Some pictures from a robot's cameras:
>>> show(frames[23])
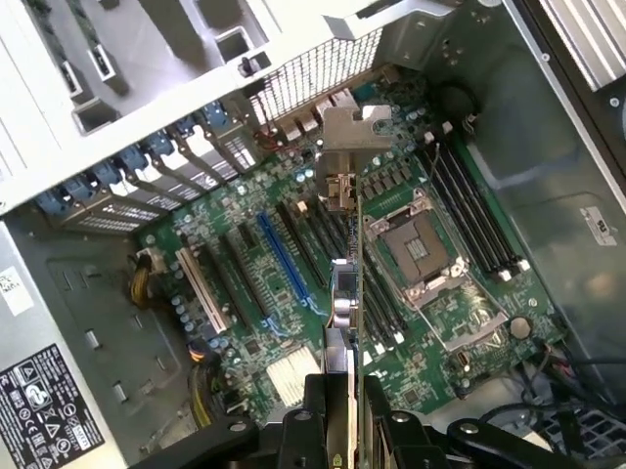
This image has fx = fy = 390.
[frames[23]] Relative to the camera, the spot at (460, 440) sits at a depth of 8.8 cm.
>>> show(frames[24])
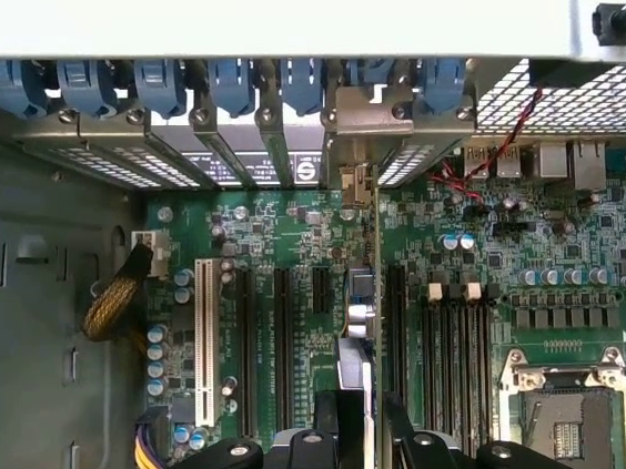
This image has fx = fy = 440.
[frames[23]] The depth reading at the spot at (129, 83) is 39.3 cm.
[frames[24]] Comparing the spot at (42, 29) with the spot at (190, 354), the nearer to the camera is the spot at (42, 29).
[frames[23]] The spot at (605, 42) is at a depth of 40.5 cm.
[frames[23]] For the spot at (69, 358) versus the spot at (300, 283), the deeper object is the spot at (300, 283).
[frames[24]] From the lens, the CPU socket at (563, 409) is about 23.6 cm away.
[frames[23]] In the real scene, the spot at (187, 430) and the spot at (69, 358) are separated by 12.1 cm, point to point.
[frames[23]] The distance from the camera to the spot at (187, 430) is 29.8 cm.
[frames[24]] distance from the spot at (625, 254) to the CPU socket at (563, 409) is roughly 9.5 cm
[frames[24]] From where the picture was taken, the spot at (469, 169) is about 23.1 cm away.
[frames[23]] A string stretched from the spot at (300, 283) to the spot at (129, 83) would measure 27.1 cm.
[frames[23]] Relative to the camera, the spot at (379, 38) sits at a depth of 29.4 cm.
